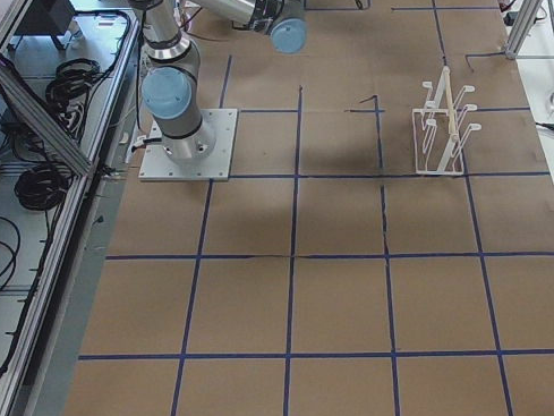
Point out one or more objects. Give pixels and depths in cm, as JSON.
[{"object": "white wire cup rack", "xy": [436, 150], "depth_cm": 120.2}]
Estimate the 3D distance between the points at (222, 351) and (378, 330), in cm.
36.1
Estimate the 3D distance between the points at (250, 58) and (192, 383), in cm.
100.9
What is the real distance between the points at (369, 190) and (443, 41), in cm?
65.9
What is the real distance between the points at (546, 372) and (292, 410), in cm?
56.1
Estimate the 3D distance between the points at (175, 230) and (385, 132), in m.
0.658
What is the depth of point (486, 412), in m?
0.885
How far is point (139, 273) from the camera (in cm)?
104.1
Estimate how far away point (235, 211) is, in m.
1.131
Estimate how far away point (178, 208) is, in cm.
113.4
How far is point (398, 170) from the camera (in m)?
1.186
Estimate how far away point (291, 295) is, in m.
1.013
